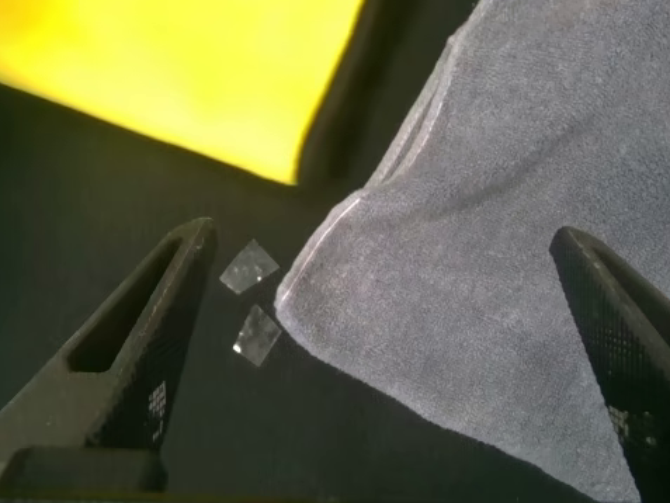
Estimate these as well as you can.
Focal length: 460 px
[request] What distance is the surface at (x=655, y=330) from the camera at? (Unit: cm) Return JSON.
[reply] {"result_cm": 8.6}
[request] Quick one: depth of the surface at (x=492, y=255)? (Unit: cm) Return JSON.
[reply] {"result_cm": 22.7}
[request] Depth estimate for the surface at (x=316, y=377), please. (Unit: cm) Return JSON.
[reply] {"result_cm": 24.3}
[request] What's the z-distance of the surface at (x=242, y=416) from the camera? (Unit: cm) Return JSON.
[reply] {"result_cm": 24.5}
